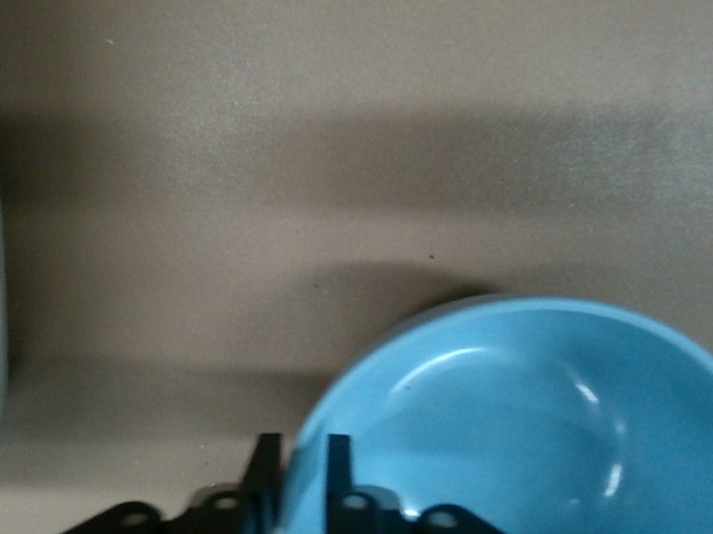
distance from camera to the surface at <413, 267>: 175mm.
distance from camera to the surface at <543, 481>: 170mm.
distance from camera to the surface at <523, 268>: 176mm.
